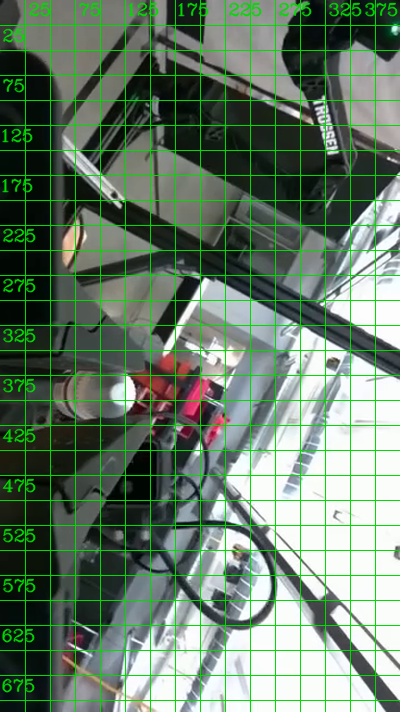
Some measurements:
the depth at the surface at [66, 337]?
0.06 metres.
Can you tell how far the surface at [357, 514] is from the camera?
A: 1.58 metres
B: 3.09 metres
B
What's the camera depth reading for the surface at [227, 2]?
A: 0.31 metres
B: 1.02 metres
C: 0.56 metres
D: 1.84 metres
D
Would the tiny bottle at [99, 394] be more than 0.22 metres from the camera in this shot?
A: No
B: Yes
A
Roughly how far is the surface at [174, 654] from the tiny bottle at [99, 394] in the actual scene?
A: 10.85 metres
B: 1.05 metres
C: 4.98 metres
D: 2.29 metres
C
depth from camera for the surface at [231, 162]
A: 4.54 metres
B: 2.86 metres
B
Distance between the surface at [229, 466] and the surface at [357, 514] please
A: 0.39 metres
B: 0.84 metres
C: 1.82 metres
C
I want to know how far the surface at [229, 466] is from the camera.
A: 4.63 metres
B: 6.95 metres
A
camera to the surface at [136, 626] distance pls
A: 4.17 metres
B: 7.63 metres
A
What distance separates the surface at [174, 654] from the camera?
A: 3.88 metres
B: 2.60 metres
A
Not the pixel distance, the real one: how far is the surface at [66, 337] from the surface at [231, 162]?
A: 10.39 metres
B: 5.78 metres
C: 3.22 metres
C
